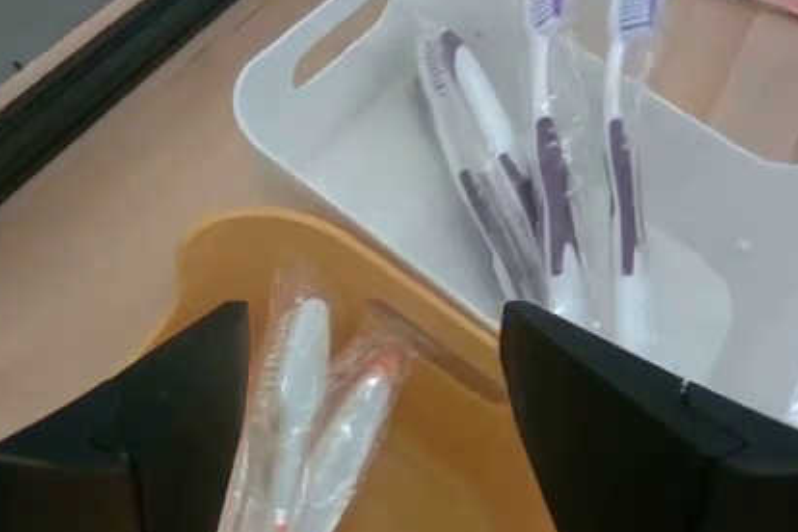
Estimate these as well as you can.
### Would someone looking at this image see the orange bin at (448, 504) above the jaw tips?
no

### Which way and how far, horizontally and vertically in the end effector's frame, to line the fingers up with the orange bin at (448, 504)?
2.9 cm right; 10.6 cm down

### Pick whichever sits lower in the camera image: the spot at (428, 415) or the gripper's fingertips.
the spot at (428, 415)

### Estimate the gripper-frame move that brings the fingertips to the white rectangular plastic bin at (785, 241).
16.1 cm right; 3.2 cm down; 12.0 cm forward

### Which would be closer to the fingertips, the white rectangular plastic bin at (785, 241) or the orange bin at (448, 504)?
orange bin

